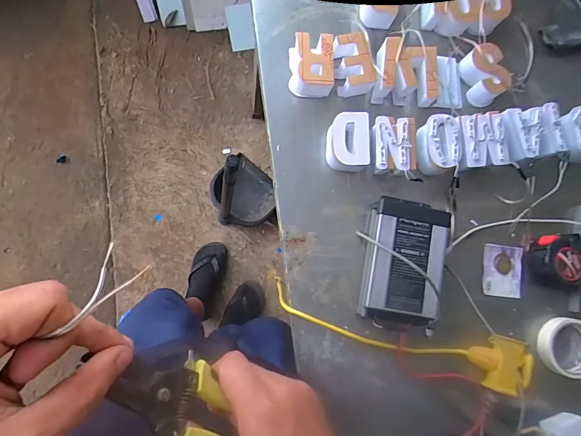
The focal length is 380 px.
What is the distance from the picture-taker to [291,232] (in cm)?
59.4

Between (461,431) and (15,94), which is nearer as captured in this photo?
(461,431)

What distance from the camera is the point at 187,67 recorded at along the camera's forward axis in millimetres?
1458

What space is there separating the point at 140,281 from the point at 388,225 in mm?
978

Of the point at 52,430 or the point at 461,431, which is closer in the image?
the point at 52,430

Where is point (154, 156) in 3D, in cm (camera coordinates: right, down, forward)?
(-49.4, -22.4, 137.2)

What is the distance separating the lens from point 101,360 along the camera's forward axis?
19.1cm

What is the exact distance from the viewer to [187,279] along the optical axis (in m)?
1.291

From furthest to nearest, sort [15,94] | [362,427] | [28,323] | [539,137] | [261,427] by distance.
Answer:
[15,94]
[539,137]
[362,427]
[261,427]
[28,323]

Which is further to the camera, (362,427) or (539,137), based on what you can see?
(539,137)

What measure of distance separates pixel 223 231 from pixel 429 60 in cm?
93.3

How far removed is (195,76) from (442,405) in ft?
4.421

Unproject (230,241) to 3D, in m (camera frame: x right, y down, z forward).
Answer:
(-0.216, 0.086, 1.356)

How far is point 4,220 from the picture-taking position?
4.312ft

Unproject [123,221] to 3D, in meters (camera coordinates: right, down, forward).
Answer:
(-0.583, 0.011, 1.313)

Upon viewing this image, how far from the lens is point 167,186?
136.3 centimetres

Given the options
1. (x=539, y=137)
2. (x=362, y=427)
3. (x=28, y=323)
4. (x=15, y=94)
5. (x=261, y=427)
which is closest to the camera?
(x=28, y=323)

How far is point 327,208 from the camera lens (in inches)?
24.13

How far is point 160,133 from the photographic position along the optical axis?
1389mm

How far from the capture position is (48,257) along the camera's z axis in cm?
131.1

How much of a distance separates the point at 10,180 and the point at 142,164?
1.493ft

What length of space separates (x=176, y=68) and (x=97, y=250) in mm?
745

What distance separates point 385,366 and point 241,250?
83.4 cm
